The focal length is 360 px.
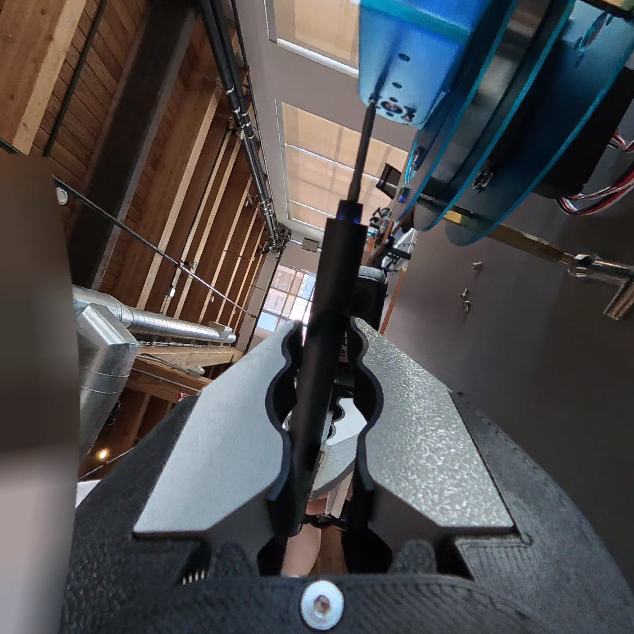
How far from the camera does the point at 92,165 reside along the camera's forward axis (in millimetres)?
3387

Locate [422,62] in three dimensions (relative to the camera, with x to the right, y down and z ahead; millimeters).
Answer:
(29, -69, 108)

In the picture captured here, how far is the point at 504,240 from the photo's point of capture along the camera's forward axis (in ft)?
0.483

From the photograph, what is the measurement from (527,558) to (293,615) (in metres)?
0.039

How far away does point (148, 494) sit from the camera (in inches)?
2.65

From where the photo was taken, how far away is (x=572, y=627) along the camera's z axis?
0.149ft

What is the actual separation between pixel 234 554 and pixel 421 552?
0.101 ft

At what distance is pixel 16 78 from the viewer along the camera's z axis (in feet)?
7.547

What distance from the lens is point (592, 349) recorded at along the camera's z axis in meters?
0.119

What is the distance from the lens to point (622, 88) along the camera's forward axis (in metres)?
0.109

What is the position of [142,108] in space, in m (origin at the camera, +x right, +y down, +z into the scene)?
(-1.499, -1.764, 3.412)

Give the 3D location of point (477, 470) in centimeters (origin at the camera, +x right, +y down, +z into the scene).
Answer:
(3.3, 3.2, 7.0)

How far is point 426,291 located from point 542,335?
0.203 meters

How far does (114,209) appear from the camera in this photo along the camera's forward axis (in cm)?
331.9

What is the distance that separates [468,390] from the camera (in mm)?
191

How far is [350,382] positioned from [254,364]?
0.502ft
